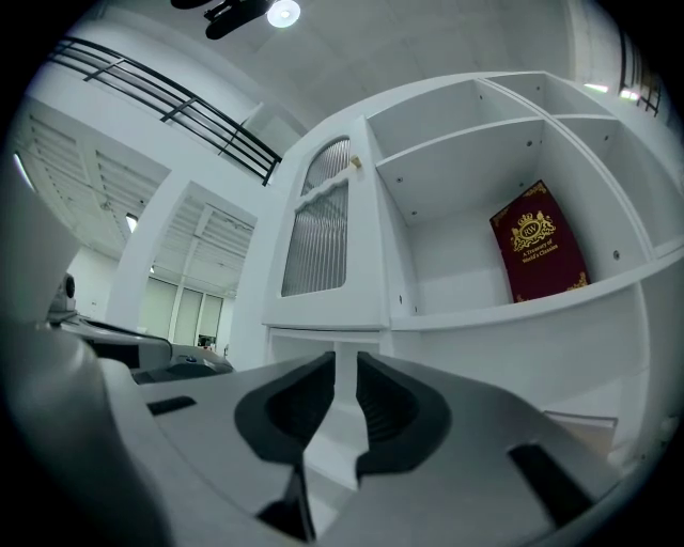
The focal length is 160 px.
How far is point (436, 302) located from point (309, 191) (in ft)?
1.509

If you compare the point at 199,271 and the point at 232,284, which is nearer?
the point at 199,271

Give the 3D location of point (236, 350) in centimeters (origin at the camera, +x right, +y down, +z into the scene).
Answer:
(-79.7, 58.0, 99.8)

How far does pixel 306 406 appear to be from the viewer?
0.069 metres

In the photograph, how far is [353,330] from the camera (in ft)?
0.748

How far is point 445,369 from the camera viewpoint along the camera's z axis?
322 mm

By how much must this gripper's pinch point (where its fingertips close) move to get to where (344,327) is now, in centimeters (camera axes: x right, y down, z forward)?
(0.7, 2.5, 11.7)

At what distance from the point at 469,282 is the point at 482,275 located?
0.126 feet

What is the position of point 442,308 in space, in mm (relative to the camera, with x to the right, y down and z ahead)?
(253, 92, 373)

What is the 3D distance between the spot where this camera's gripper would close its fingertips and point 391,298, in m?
0.138

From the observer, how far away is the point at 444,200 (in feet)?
1.240

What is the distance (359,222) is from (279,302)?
229mm

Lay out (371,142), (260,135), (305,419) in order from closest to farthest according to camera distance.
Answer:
(305,419) → (371,142) → (260,135)

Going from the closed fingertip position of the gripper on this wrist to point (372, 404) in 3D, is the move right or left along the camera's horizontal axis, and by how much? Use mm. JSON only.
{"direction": "right", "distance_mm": 26}

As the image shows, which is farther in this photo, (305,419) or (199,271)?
(199,271)

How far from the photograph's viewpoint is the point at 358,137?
37.7cm

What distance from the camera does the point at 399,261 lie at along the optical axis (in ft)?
0.970

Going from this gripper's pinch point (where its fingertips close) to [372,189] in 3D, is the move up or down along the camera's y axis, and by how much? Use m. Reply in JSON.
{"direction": "up", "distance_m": 0.205}

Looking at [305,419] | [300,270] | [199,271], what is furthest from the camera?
[199,271]

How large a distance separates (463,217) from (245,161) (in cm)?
252.3

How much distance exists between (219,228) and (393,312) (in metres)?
2.779

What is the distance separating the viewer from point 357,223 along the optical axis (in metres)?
0.266

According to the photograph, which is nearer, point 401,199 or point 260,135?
point 401,199

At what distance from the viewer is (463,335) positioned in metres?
0.325

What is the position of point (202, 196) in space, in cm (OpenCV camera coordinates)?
(-139.7, -75.5, 119.7)

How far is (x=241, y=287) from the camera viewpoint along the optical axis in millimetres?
1271

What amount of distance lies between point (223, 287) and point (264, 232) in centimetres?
467.1
